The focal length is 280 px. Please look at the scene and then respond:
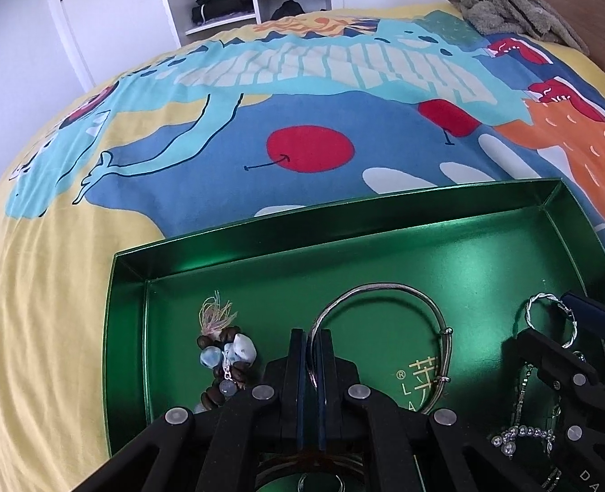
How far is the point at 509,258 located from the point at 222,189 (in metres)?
0.20

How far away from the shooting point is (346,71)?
0.889ft

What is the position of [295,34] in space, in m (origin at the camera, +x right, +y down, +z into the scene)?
(-0.016, -0.426, 0.441)

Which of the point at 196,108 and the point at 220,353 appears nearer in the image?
the point at 220,353

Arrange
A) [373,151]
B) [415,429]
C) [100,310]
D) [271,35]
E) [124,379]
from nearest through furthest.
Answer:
[415,429] < [124,379] < [100,310] < [373,151] < [271,35]

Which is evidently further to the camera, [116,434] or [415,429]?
[116,434]

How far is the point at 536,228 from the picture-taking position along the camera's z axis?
5.76 inches

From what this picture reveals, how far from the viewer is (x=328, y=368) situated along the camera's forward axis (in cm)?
8.7

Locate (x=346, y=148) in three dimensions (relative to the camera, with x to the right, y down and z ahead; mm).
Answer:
(33, -73, 198)

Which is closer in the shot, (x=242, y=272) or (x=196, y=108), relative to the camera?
(x=242, y=272)

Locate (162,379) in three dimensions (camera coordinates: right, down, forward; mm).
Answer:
(-75, 69, 121)

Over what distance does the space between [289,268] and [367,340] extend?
5.6cm

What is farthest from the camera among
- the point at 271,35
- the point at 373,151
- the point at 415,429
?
the point at 271,35

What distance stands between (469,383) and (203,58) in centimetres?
59.3

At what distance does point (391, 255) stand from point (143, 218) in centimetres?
17.3

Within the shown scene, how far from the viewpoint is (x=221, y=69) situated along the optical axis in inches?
13.63

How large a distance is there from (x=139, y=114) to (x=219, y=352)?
0.36 meters

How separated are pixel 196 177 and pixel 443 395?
0.22 metres

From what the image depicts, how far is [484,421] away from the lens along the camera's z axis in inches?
3.67

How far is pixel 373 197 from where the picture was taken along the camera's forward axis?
13.1 centimetres

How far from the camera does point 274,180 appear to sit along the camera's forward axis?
188 mm

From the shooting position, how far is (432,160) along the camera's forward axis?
0.601 ft

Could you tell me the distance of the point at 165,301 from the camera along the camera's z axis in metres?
0.14
